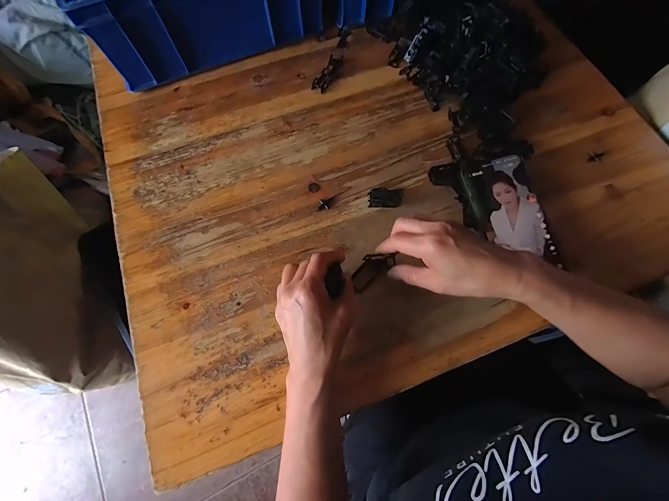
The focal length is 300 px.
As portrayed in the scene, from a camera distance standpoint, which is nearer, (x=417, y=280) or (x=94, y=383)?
(x=417, y=280)

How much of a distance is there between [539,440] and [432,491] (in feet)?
0.26

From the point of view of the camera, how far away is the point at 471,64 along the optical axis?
1.366 ft

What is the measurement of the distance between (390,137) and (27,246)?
87.2cm

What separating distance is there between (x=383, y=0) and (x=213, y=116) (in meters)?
0.33

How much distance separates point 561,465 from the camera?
7.09 inches

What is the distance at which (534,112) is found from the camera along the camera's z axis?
44.2 cm

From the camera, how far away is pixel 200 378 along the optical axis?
1.064 ft

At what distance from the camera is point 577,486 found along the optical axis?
0.17m

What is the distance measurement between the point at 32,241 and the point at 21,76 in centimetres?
69.0

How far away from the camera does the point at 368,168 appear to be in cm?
41.4

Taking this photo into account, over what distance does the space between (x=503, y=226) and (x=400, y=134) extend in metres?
0.19

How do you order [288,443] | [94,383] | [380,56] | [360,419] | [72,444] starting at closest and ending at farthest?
[288,443] → [360,419] → [380,56] → [94,383] → [72,444]

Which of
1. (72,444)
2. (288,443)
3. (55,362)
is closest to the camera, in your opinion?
(288,443)

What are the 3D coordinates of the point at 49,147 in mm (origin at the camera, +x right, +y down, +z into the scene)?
(-942, -342, 986)

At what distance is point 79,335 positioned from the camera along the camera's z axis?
80.9cm

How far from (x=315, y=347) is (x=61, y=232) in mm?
896

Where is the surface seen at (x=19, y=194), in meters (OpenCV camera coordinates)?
(-0.729, -0.131, 0.691)

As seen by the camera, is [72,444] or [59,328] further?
[72,444]

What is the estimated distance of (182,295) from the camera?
1.169 feet

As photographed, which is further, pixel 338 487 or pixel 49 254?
pixel 49 254

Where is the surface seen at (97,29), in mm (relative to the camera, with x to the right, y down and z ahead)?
(-293, -273, 368)

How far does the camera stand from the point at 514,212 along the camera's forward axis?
0.36 m
